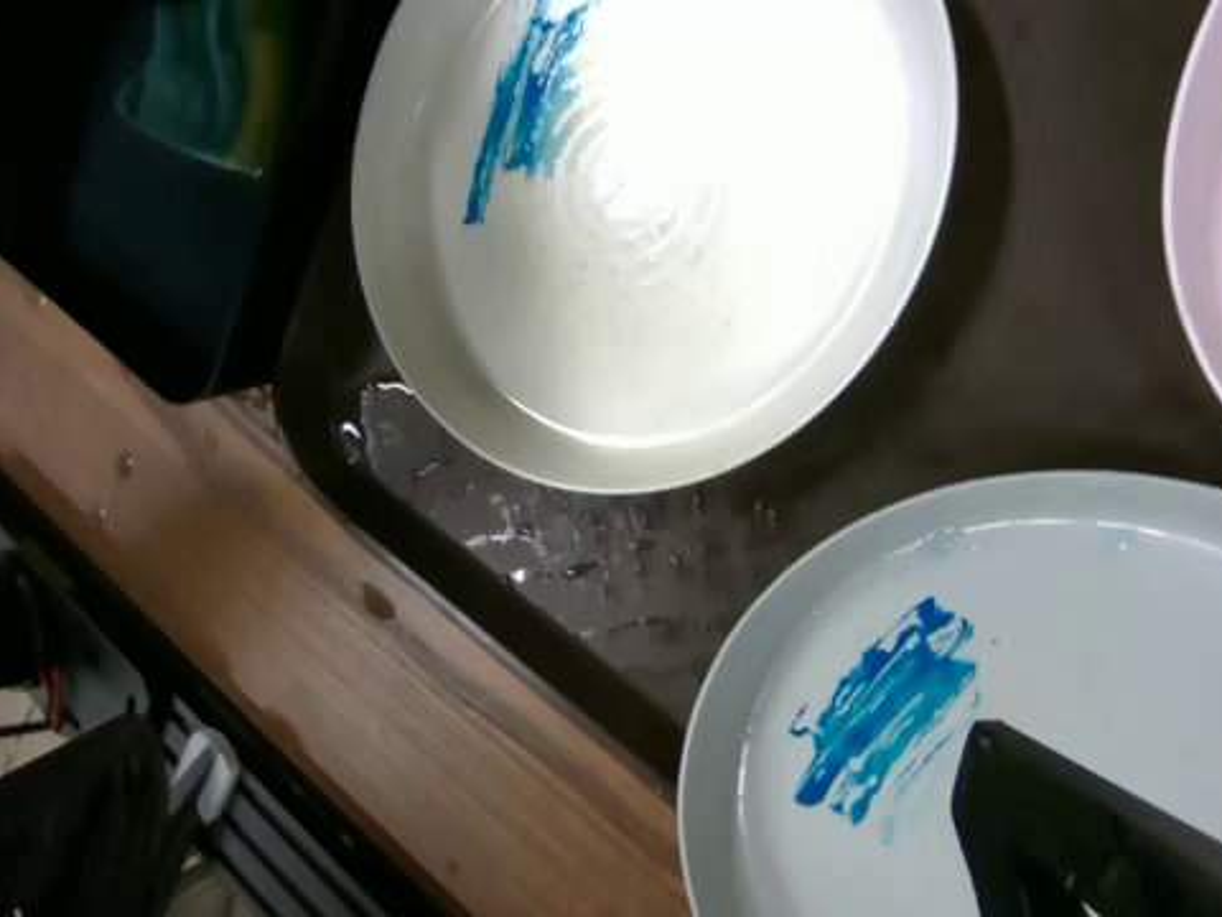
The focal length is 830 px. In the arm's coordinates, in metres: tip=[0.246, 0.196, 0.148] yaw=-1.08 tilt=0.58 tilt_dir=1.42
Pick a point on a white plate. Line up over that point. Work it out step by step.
White plate: pixel (655, 166)
Going straight down, the gripper lands at: (798, 555)
Gap right in the picture ≈ -0.052 m
Gap up in the picture ≈ 0.107 m
Picture right, in the arm's axes = (cos(yaw), sin(yaw)) = (cos(-1.08), sin(-1.08)) = (0.471, -0.882)
Picture up, in the arm's axes = (-sin(yaw), cos(yaw)) = (0.882, 0.471)
Move = gap right × picture right + gap up × picture up = -0.052 × (0.471, -0.882) + 0.107 × (0.882, 0.471) = (0.070, 0.096) m
New position = tip + move = (0.246, 0.196) + (0.070, 0.096) = (0.316, 0.292) m
Distance to move = √(0.070² + 0.096²) = 0.119 m
Lined up before the move (within 0.02 m)? 0.119 ≥ 0.02, so no
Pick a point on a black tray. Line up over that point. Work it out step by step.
Black tray: pixel (1034, 373)
Going straight down, the gripper lands at: (798, 555)
Gap right in the picture ≈ 0.050 m
Gap up in the picture ≈ 0.046 m
Picture right, in the arm's axes = (cos(yaw), sin(yaw)) = (cos(-1.08), sin(-1.08)) = (0.471, -0.882)
Picture up, in the arm's axes = (-sin(yaw), cos(yaw)) = (0.882, 0.471)
Move = gap right × picture right + gap up × picture up = 0.050 × (0.471, -0.882) + 0.046 × (0.882, 0.471) = (0.064, -0.022) m
New position = tip + move = (0.246, 0.196) + (0.064, -0.022) = (0.310, 0.174) m
Distance to move = √(0.064² + (-0.022)²) = 0.068 m
Lined up before the move (within 0.02 m)? 0.068 ≥ 0.02, so no
